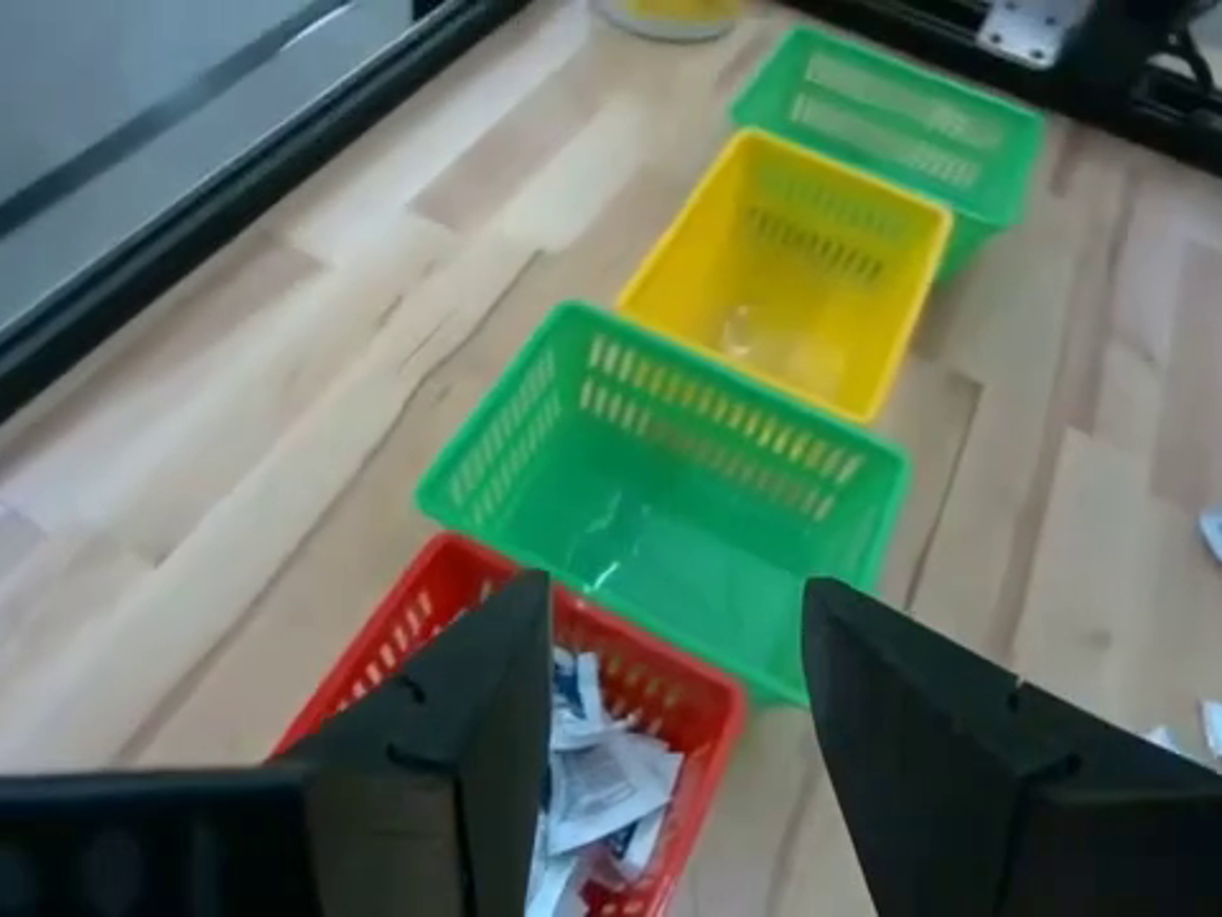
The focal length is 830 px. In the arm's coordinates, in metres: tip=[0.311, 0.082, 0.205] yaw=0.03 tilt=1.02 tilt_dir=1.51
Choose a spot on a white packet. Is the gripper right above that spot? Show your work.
White packet: pixel (609, 790)
Where the gripper would land: (571, 872)
Error right in the picture ~ 0.010 m
Error up in the picture ~ 0.022 m
Picture right, in the arm's axes = (cos(yaw), sin(yaw)) = (cos(0.03), sin(0.03)) = (1.000, 0.030)
Picture up, in the arm's axes = (-sin(yaw), cos(yaw)) = (-0.030, 1.000)
Move = error right * picture right + error up * picture up = 0.010 * (1.000, 0.030) + 0.022 * (-0.030, 1.000) = (0.009, 0.022) m
Goal = tip + move = (0.311, 0.082) + (0.009, 0.022) = (0.320, 0.104) m
Distance to move = sqrt(0.009**2 + 0.022**2) = 0.024 m
Lined up (within 0.02 m)? 0.024 >= 0.02, so no
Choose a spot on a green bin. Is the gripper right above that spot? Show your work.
Green bin: pixel (637, 469)
Where the gripper would land: (571, 872)
Error right in the picture ~ 0.027 m
Error up in the picture ~ 0.167 m
Picture right, in the arm's axes = (cos(yaw), sin(yaw)) = (cos(0.03), sin(0.03)) = (1.000, 0.030)
Picture up, in the arm's axes = (-sin(yaw), cos(yaw)) = (-0.030, 1.000)
Move = error right * picture right + error up * picture up = 0.027 * (1.000, 0.030) + 0.167 * (-0.030, 1.000) = (0.022, 0.168) m
Goal = tip + move = (0.311, 0.082) + (0.022, 0.168) = (0.333, 0.250) m
Distance to move = sqrt(0.022**2 + 0.168**2) = 0.169 m
Lined up (within 0.02 m)? 0.169 >= 0.02, so no
